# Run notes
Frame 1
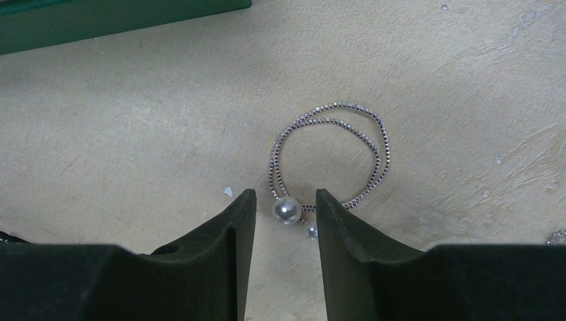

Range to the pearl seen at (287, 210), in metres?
about 0.164 m
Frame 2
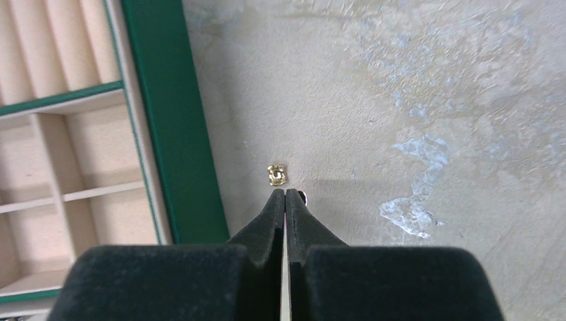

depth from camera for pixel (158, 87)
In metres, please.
about 0.128 m
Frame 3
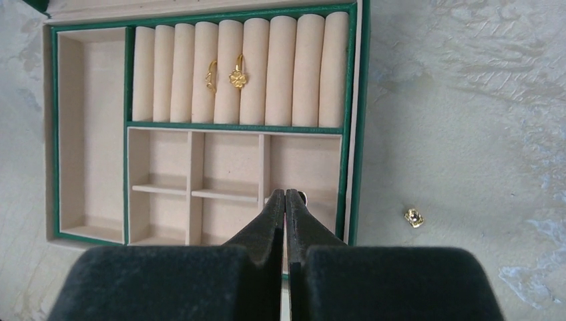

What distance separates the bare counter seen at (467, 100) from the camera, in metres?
about 0.189 m
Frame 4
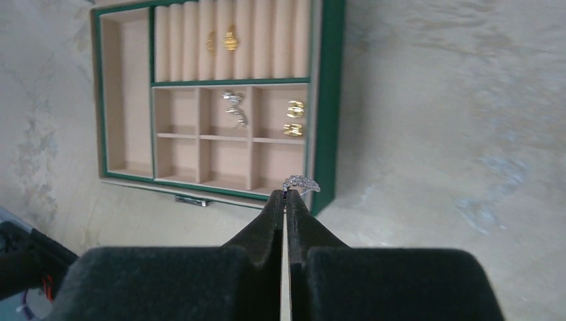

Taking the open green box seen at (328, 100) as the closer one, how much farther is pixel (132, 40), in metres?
about 0.055 m
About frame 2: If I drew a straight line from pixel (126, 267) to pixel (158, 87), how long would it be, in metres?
about 0.113 m
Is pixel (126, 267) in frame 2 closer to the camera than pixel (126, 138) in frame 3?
yes
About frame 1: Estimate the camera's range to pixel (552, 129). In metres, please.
about 0.140 m
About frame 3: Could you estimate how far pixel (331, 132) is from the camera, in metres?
about 0.156 m
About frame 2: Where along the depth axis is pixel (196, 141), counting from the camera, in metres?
about 0.159 m
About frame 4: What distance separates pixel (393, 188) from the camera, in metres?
about 0.239 m
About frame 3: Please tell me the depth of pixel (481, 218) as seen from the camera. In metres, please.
about 0.191 m
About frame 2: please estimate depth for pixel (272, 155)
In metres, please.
about 0.175 m
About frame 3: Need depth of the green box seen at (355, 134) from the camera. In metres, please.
about 0.153 m
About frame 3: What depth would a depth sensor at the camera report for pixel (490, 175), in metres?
about 0.188 m
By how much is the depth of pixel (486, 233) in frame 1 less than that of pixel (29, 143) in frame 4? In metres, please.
0.272 m
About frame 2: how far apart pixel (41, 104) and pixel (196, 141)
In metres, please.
about 0.068 m
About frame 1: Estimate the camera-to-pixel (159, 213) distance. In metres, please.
about 0.175 m
